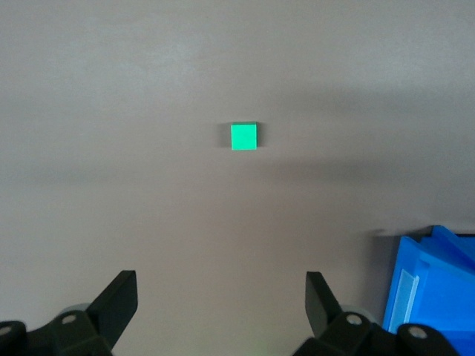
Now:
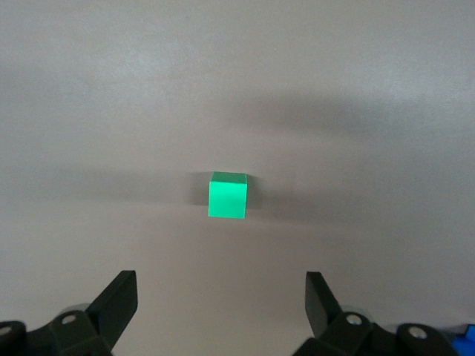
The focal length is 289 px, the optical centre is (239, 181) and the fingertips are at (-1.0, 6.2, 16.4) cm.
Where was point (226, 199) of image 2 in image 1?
[243, 136]
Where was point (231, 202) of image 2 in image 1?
[247, 138]
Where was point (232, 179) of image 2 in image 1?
[247, 123]
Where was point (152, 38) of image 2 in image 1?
[185, 33]
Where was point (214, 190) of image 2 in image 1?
[234, 130]
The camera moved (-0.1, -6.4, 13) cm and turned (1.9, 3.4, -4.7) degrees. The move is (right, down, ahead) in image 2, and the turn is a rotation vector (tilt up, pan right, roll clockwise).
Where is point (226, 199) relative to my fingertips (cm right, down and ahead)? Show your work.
Same point in image 1: (243, 136)
Lens distortion: small
Without the rotation = (243, 136) rotated by (-1.9, -3.4, 4.7) degrees = (229, 146)
Parallax in y = 146 - 199 = -53 px
Pixels from centre = 146 - 181 = -35 px
Depth = (focal length * move down - pixels from centre * move ahead) / parallax = (289 * (-6.4) - (-35) * 13) / (-53) = (-1849.6 - (-455)) / (-53) = -1394.6 / (-53) = 26.3 cm
Right of the camera = (x - centre x) * depth / focal length = (226 - 239) * 26.3 / 289 = -1.2 cm
Down from the camera = (y - centre y) * depth / focal length = (199 - 181) * 26.3 / 289 = 1.6 cm
From the fingertips = (right, down, depth) - fingertips = (-1.2, 1.6, 26.3) - (-1.0, 6.2, 16.4) = (-0.2, -4.6, 9.9) cm
Would closing now pinch that exact spot? no
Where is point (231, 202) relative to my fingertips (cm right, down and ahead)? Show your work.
Same point in image 1: (247, 138)
Lens distortion: small
Without the rotation = (247, 138) rotated by (-1.9, -3.4, 4.7) degrees = (233, 148)
Parallax in y = 148 - 202 = -54 px
Pixels from centre = 148 - 181 = -33 px
Depth = (focal length * move down - pixels from centre * move ahead) / parallax = (289 * (-6.4) - (-33) * 13) / (-54) = (-1849.6 - (-429)) / (-54) = -1420.6 / (-54) = 26.3 cm
Right of the camera = (x - centre x) * depth / focal length = (231 - 239) * 26.3 / 289 = -0.7 cm
Down from the camera = (y - centre y) * depth / focal length = (202 - 181) * 26.3 / 289 = 1.9 cm
From the fingertips = (right, down, depth) - fingertips = (-0.7, 1.9, 26.3) - (-1.0, 6.2, 16.4) = (0.3, -4.3, 9.9) cm
Would closing now pinch that exact spot? no
